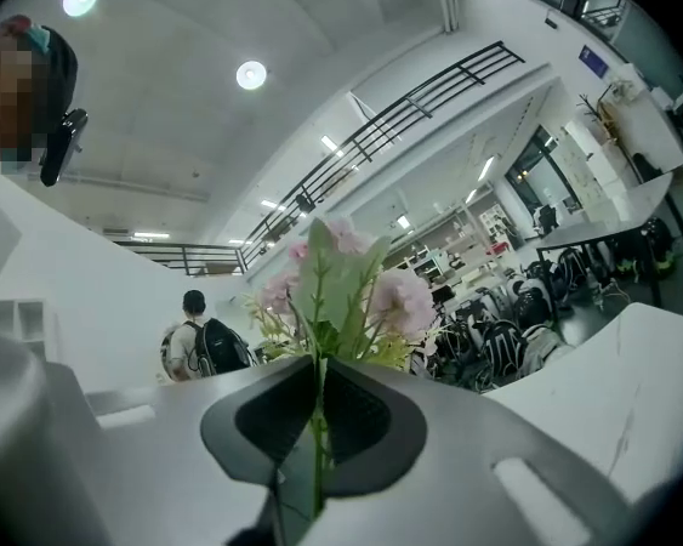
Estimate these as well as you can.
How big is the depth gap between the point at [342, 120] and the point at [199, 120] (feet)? roughly 5.5 ft
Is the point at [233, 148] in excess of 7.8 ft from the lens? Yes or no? yes
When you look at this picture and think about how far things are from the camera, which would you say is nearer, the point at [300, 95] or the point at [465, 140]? the point at [465, 140]
